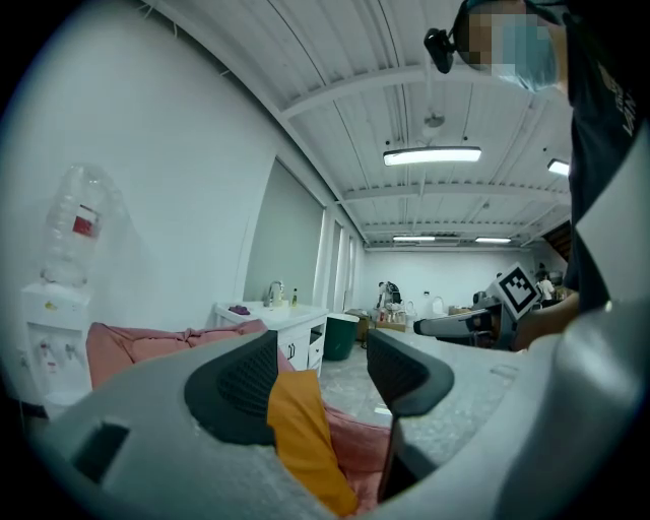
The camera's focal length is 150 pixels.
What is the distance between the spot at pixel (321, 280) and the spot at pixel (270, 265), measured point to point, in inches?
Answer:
I get 47.6 inches.
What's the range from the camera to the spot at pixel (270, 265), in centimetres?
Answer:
That's 169.0 centimetres.
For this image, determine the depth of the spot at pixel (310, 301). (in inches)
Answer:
99.5 inches or so.
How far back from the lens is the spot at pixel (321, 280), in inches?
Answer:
It's about 106.6 inches away.
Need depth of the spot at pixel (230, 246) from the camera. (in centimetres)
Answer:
I'd estimate 110.6 centimetres.
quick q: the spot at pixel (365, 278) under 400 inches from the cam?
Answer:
Yes.
